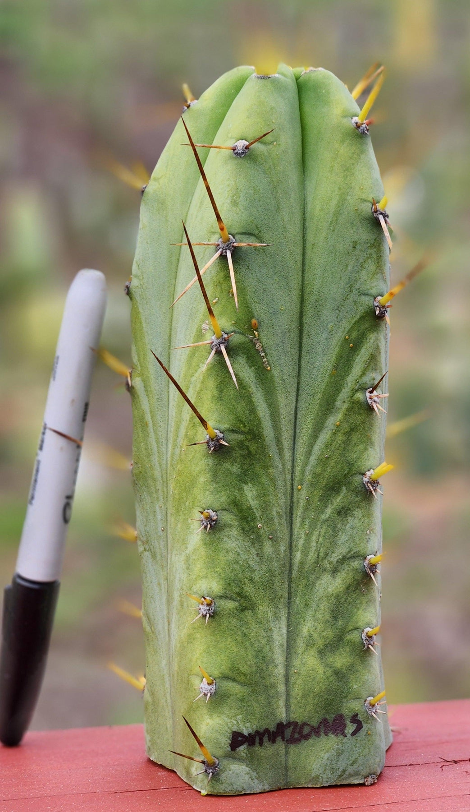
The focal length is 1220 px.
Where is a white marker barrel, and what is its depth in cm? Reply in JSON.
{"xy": [67, 423], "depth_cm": 36.2}
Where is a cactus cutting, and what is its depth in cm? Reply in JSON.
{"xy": [265, 435], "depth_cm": 31.3}
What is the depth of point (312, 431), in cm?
31.8
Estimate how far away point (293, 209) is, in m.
0.315
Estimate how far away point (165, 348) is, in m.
0.331
